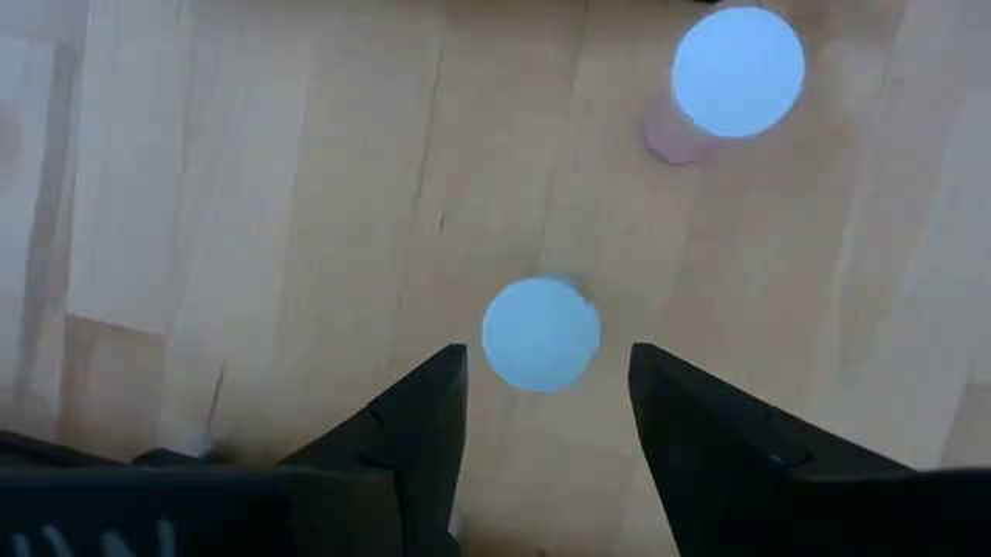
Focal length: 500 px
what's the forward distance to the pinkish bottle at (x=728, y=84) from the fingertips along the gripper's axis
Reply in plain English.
The remaining forward travel before the fingers are even with the pinkish bottle at (x=728, y=84) is 1.3 centimetres.
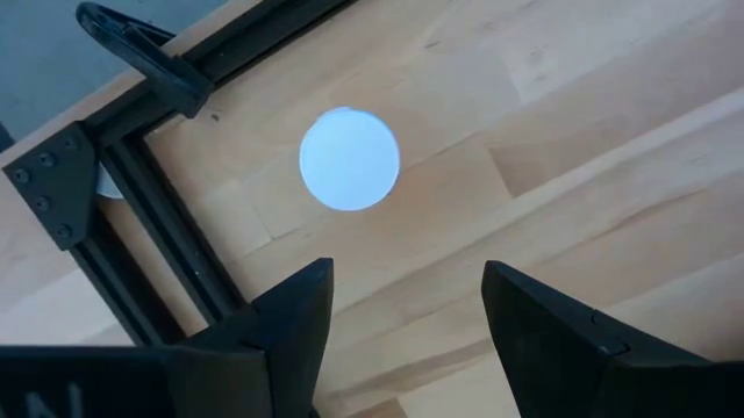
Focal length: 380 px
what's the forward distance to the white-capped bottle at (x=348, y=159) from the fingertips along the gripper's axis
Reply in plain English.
The remaining forward travel before the fingers are even with the white-capped bottle at (x=348, y=159) is 6.9 centimetres.
